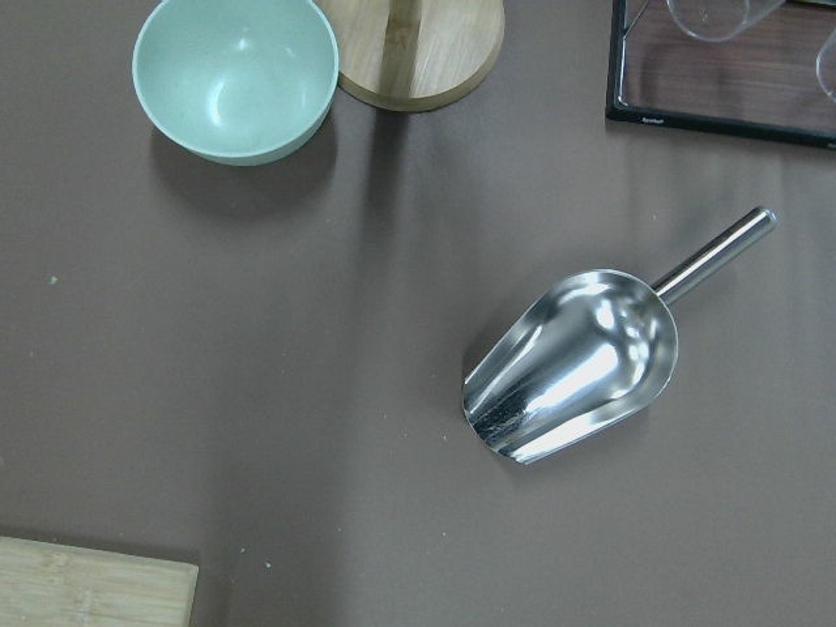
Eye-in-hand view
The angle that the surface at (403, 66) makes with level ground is 1 degree.
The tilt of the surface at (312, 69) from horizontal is 52 degrees.
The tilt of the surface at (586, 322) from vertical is 85 degrees.
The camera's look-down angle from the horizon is 80 degrees.
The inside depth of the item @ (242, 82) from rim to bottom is 47 millimeters.
